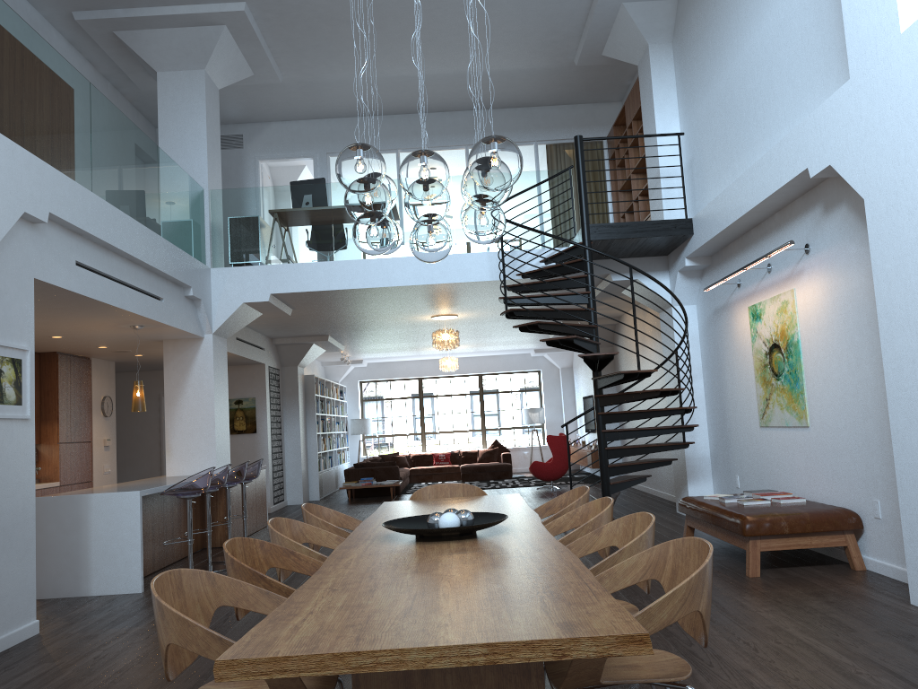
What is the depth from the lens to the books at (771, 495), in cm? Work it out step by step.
Opposite edges: (753, 496), (792, 494)
Actual size parallel to the image plane: about 34.4 cm
Apparent size = sqrt((792 - 753)^2 + (496 - 494)^2) = 39 px
Focal length: about 800 px
Depth = focal length * actual size / apparent size = 800 * 34.4 / 39 = 705.6 cm
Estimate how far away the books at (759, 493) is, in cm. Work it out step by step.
Opposite edges: (743, 492), (779, 491)
Actual size parallel to the image plane: about 33.7 cm
Apparent size = sqrt((779 - 743)^2 + (492 - 491)^2) = 36 px
Depth = focal length * actual size / apparent size = 800 * 33.7 / 36 = 748.9 cm
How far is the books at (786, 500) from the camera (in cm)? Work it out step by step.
Opposite edges: (770, 500), (806, 500)
Actual size parallel to the image plane: about 29.4 cm
Apparent size = 806 - 770 = 36 px
Depth = focal length * actual size / apparent size = 800 * 29.4 / 36 = 653.3 cm
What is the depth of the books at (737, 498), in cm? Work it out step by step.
Opposite edges: (719, 500), (751, 496)
Actual size parallel to the image plane: about 28.4 cm
Apparent size = sqrt((751 - 719)^2 + (500 - 496)^2) = 32 px
Depth = focal length * actual size / apparent size = 800 * 28.4 / 32 = 710.0 cm
